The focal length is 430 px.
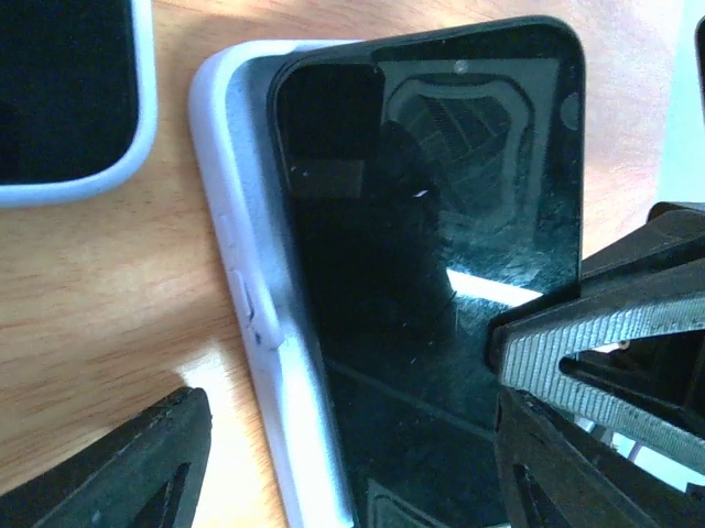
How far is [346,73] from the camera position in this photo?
8.7 centimetres

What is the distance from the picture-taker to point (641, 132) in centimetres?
40.0

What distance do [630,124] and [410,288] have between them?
14.35 inches

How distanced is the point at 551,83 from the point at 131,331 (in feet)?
0.34

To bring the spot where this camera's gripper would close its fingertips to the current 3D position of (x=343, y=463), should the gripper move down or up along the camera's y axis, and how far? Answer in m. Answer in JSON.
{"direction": "down", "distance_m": 0.023}

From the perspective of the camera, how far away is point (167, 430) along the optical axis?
0.245 feet

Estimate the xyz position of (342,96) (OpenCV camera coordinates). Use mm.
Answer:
(-1, -34, 88)

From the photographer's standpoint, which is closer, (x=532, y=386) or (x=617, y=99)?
(x=532, y=386)

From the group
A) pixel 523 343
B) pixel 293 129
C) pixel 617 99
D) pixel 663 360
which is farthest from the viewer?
pixel 617 99

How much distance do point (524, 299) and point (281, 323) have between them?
6.2 cm

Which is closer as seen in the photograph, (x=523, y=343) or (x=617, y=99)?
(x=523, y=343)

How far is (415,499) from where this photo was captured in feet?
0.41

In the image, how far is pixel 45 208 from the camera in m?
0.07

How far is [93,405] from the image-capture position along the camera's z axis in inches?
3.22

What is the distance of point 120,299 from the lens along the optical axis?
83 mm

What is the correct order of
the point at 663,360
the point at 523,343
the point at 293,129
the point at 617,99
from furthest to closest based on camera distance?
the point at 617,99 > the point at 663,360 > the point at 523,343 > the point at 293,129

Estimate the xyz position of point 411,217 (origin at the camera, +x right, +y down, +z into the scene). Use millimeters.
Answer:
(14, -10, 98)

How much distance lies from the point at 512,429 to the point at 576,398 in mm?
39

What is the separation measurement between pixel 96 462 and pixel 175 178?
5.3cm

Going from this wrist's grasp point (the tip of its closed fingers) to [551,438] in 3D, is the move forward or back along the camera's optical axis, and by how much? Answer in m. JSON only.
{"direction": "back", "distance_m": 0.025}

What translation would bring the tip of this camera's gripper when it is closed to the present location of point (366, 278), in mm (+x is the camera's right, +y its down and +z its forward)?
(3, -30, 6)

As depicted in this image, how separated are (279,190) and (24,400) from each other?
60 millimetres

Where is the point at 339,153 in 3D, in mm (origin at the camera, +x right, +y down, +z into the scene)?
(-2, -23, 91)

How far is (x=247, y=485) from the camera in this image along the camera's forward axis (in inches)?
4.42

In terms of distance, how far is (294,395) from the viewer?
10.5 cm

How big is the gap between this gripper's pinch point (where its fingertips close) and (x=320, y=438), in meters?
0.03
